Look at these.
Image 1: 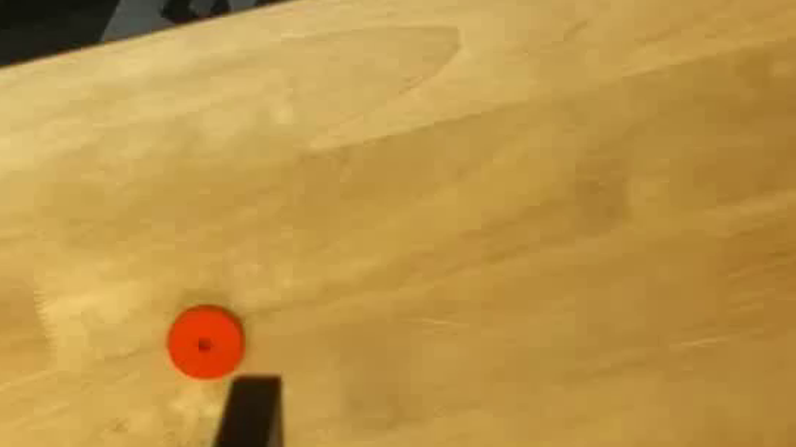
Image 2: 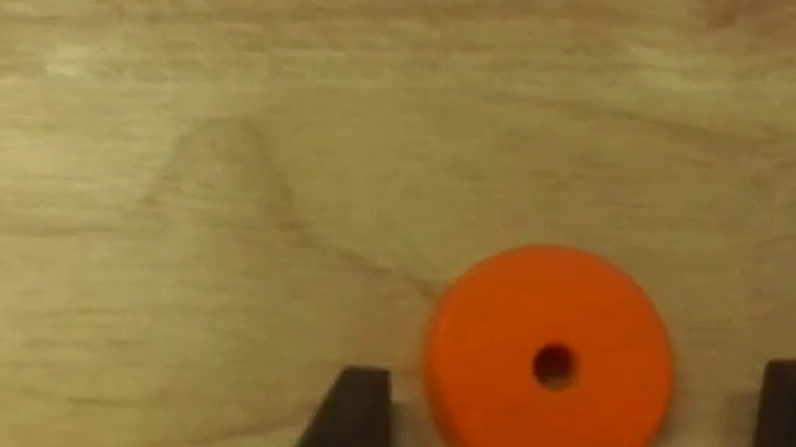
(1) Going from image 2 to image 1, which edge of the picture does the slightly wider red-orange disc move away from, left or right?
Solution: Right
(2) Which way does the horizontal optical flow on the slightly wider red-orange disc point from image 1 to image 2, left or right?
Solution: Right
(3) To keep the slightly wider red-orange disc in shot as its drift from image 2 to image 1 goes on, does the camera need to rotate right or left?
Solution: Left
